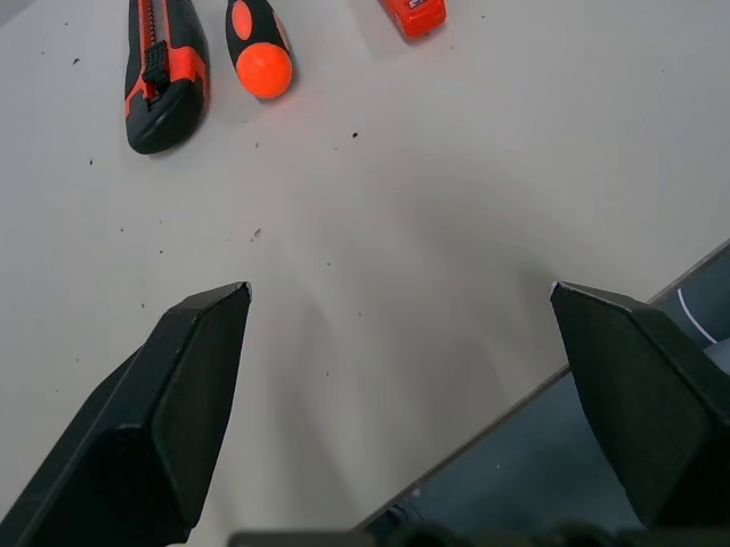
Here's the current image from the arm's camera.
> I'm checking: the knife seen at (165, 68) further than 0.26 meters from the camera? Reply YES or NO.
NO
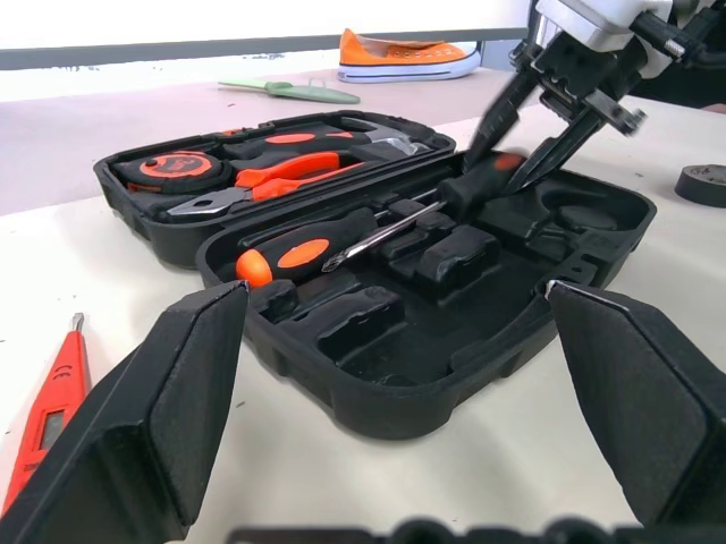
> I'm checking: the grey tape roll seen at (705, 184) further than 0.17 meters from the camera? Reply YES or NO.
YES
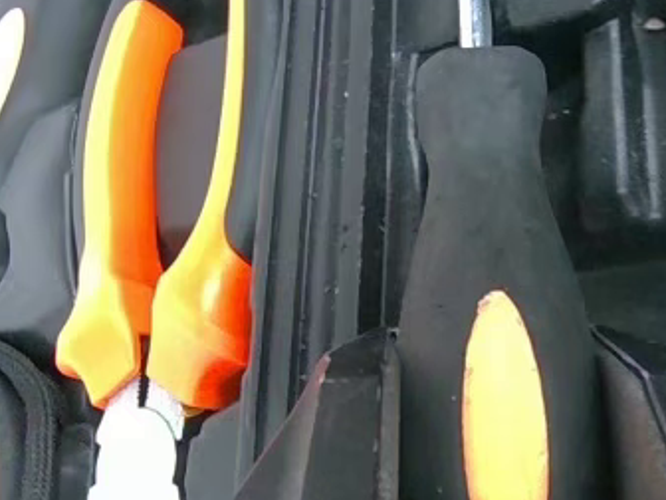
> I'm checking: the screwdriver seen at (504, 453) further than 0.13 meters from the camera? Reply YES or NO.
NO
